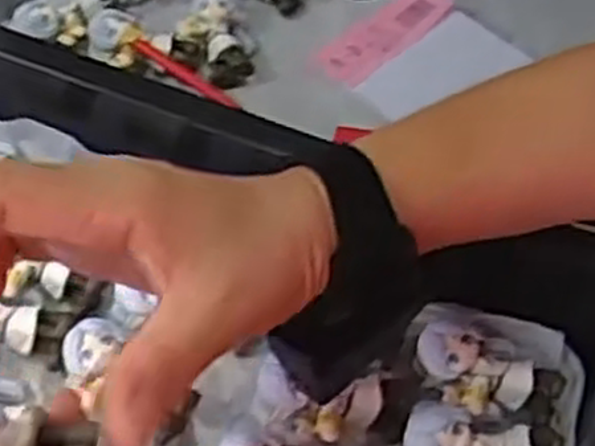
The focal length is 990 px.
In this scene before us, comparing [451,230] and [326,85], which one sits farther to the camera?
[326,85]

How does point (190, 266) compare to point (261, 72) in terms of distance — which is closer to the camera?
point (190, 266)

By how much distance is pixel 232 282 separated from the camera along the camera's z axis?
289mm

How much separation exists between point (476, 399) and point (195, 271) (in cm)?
16.7

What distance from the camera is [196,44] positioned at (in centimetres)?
54.9

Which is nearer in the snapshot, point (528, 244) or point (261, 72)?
point (528, 244)

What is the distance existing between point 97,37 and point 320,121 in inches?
5.15

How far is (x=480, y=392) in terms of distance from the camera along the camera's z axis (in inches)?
15.92

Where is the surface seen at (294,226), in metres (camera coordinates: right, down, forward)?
(-0.001, 0.001, 0.314)

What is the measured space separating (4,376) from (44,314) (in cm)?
3.0

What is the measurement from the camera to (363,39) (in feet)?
1.793

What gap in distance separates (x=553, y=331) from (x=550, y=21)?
0.830 ft

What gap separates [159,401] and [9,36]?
25.3 cm

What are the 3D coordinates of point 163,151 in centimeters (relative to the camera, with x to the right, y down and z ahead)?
(-6.4, -3.4, 47.3)

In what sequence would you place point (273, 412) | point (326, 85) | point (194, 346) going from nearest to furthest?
1. point (194, 346)
2. point (273, 412)
3. point (326, 85)

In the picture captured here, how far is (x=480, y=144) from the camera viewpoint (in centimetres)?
35.5

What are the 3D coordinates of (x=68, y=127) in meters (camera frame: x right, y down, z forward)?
(-0.110, -0.046, 0.478)

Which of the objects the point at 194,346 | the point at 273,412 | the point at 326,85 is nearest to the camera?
the point at 194,346

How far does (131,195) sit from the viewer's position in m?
0.288

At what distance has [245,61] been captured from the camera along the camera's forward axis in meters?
0.538

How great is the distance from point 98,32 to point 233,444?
0.862 feet

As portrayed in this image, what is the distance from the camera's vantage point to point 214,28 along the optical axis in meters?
0.547

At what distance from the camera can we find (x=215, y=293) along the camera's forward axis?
0.940ft
